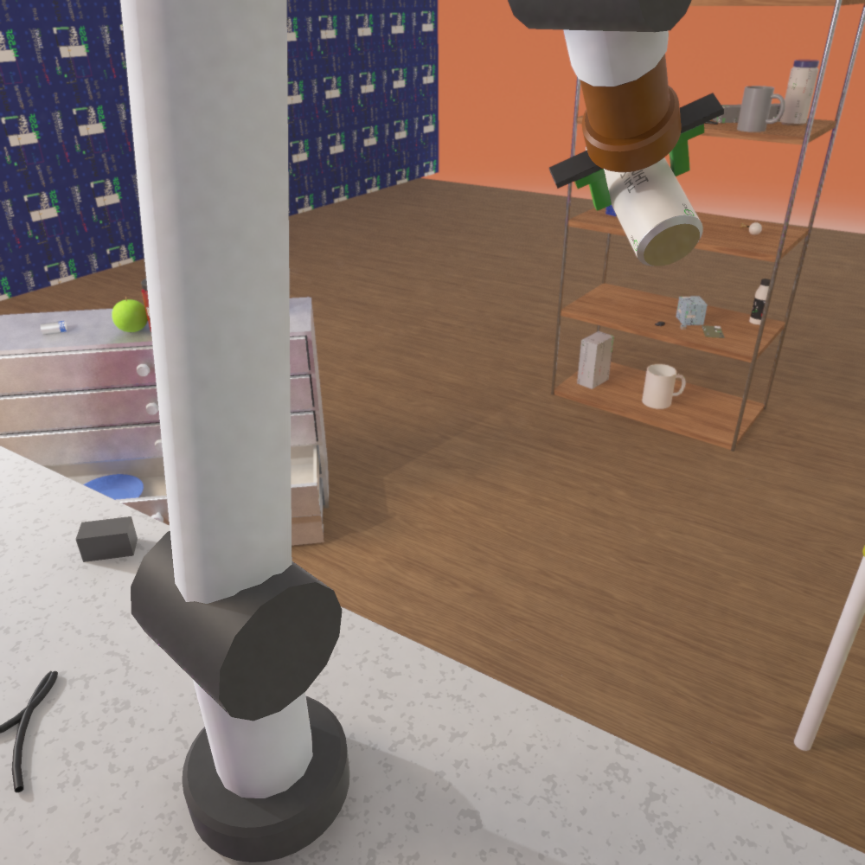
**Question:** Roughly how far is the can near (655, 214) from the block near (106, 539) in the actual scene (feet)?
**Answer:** 1.9ft

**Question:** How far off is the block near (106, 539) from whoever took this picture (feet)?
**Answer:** 2.3ft

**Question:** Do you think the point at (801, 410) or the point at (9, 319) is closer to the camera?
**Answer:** the point at (9, 319)

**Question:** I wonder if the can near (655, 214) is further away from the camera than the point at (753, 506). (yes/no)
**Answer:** no

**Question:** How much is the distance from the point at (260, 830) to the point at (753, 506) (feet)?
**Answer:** 5.7ft

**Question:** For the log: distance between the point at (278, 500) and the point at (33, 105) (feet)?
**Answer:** 11.5ft

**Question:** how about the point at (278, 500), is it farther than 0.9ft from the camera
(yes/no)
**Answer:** yes

